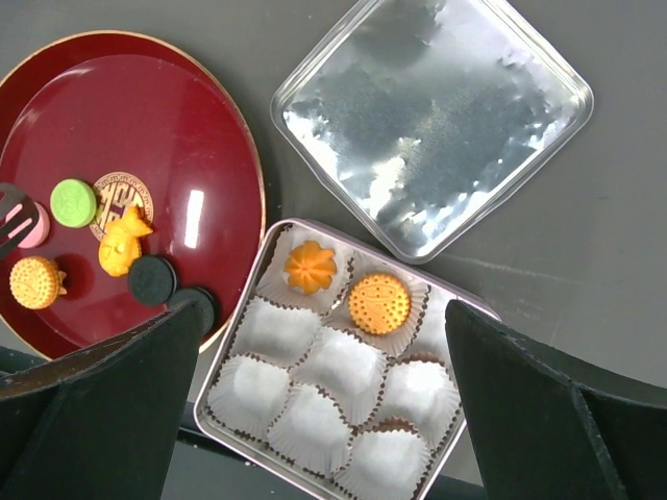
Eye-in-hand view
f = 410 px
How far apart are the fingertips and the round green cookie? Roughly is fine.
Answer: about 33 centimetres
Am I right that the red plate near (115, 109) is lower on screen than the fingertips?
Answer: no
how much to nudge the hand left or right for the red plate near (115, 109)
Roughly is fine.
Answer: 19 centimetres left
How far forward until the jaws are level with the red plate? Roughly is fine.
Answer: about 26 centimetres
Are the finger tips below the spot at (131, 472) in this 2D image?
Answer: no
